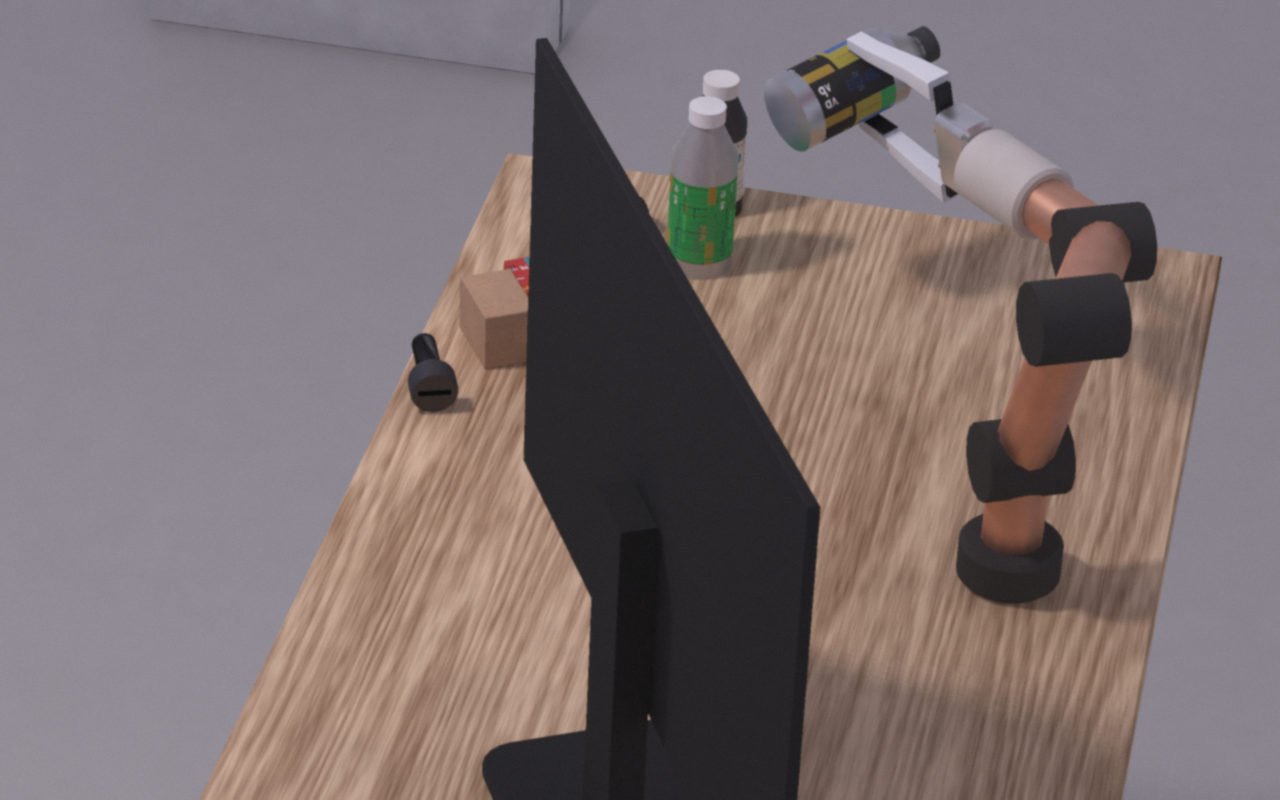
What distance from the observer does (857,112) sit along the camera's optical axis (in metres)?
3.326

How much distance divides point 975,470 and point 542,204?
0.420 m

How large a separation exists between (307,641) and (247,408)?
188.4 cm

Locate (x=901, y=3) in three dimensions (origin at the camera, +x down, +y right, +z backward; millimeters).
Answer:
(-547, 361, -5762)

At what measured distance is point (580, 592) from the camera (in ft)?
10.088

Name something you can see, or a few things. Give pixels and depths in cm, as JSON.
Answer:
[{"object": "bolt", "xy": [431, 376], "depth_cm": 324.2}]

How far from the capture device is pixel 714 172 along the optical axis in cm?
338.2

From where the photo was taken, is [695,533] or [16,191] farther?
[16,191]

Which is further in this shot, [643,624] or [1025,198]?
[1025,198]

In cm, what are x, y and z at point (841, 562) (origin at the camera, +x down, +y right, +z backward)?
(12.1, 15.1, -311.9)

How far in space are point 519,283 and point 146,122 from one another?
2.162 metres

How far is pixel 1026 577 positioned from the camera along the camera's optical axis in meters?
3.068

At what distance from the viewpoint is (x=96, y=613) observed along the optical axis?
4.538 metres

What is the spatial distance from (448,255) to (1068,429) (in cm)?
221.3

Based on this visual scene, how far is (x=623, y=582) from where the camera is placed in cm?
268.4

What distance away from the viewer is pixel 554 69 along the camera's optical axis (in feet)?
9.085

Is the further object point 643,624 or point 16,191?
point 16,191

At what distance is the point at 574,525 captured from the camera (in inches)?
113.33
